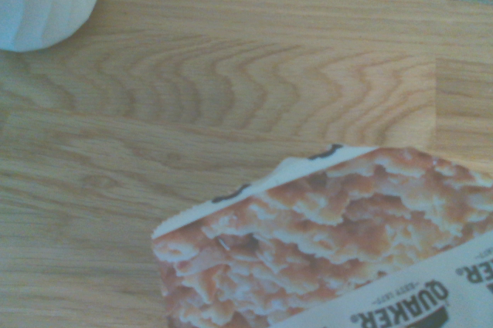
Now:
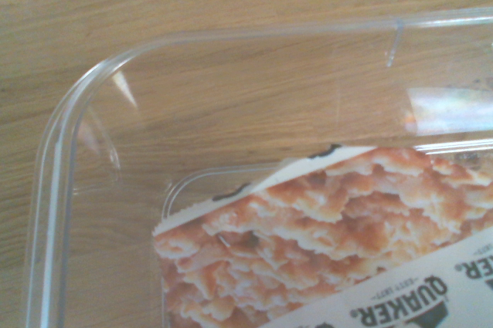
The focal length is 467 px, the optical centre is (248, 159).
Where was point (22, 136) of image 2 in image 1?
out of view
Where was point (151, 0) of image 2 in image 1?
out of view
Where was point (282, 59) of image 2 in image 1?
out of view
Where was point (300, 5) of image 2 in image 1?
out of view
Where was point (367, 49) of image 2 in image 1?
out of view
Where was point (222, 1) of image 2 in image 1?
out of view
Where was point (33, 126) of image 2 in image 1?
out of view
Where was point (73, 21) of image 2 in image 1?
out of view
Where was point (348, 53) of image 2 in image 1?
out of view
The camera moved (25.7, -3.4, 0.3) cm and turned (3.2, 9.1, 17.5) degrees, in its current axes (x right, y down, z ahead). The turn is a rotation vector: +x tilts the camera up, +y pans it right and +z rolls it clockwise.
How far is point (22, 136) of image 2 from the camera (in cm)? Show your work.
Match in image 1: out of view, so can't triangulate
Depth ~ 26.2 cm
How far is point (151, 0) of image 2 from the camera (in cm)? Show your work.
Match in image 1: out of view, so can't triangulate
Depth ~ 28.8 cm
